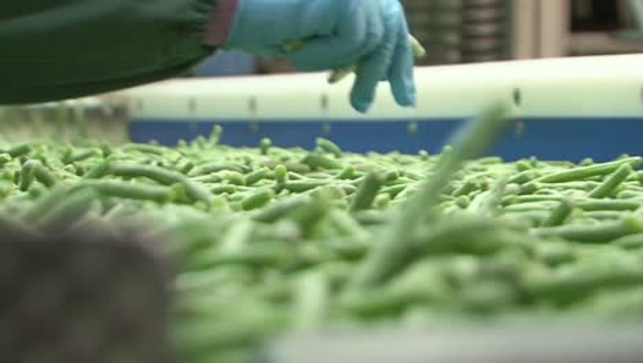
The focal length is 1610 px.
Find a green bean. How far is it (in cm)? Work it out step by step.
Location: (427, 200)
Opposite edges: (349, 289), (500, 106)
Size in the image = √((500 − 349)² + (289 − 106)²) = 237 px
Physical size ≈ 9.5 cm
Distance = focal length × physical size / size in the image = 1610 × 9.5 / 237 = 64.5 cm
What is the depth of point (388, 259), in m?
0.65
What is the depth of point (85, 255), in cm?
57.4
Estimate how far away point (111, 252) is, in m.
0.57
